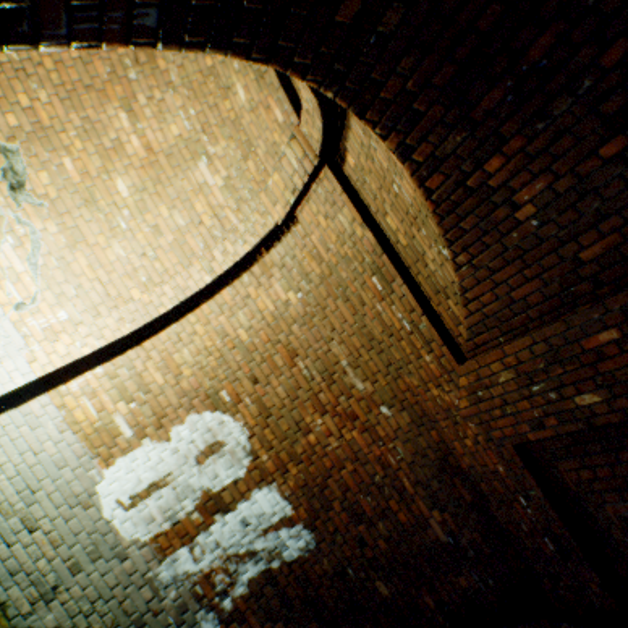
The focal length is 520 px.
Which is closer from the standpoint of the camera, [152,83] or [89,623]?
[89,623]

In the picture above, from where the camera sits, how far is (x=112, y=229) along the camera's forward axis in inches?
241

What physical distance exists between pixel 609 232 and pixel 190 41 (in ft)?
7.68

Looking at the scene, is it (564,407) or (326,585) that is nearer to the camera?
(564,407)

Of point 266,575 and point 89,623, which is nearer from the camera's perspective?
point 89,623

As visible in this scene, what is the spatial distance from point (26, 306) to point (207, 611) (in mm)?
3636

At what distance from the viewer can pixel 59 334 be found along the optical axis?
5.82m

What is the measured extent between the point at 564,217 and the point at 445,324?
5.27 feet

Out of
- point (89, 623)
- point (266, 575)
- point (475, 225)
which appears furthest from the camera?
point (266, 575)

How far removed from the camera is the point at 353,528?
18.6 feet

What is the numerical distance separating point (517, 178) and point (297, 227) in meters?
2.88

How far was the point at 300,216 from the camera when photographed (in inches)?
203

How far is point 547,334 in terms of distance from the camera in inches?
134

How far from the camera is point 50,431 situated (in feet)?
18.0

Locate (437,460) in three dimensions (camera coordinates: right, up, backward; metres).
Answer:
(1.30, -1.52, -5.17)

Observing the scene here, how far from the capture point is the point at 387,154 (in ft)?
11.6

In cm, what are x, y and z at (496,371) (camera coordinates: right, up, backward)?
(146, -46, -395)

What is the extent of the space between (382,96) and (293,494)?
449cm

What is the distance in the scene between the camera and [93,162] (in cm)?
608

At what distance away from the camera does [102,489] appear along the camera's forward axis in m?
5.43

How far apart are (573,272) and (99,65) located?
5.18 metres

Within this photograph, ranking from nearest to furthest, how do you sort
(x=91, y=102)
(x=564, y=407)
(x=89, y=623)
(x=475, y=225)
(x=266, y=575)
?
1. (x=475, y=225)
2. (x=564, y=407)
3. (x=89, y=623)
4. (x=266, y=575)
5. (x=91, y=102)

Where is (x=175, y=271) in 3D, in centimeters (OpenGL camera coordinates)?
(-149, 46, -609)
